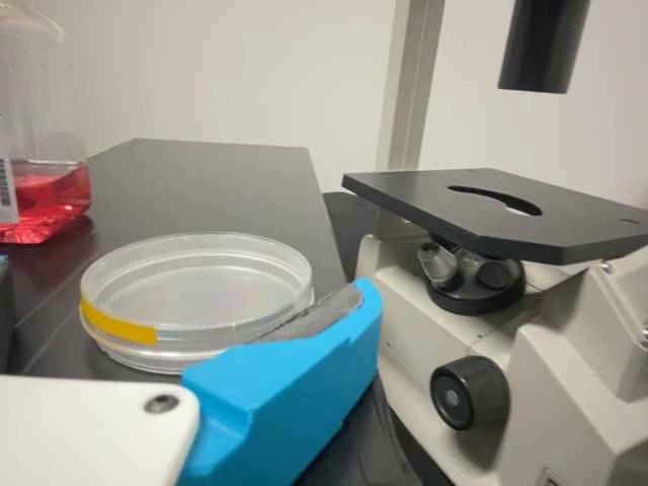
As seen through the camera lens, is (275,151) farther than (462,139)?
No

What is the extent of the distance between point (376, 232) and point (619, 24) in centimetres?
94.9

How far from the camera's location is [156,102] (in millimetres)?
1043

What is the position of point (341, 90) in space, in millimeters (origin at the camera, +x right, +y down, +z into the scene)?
(41, -364, 1061)

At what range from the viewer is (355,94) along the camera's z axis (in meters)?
1.067

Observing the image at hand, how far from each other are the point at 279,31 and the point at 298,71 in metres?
0.091

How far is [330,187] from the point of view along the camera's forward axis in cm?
114.7

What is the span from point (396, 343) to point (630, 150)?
1.021 metres

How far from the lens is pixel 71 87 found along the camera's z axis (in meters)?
0.281

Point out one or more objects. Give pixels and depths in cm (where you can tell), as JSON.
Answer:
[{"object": "lid", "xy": [197, 267]}, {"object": "dish", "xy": [127, 349], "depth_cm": 15.2}]

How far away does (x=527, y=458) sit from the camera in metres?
0.271

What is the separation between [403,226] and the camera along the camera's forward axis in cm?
40.7

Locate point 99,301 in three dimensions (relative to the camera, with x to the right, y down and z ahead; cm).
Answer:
(-8.2, 2.2, 16.3)

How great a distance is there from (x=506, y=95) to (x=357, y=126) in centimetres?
35.3

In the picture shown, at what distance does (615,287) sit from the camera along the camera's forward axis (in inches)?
9.73

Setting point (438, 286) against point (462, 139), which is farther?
point (462, 139)

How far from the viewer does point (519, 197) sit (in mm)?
345

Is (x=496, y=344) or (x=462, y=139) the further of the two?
(x=462, y=139)
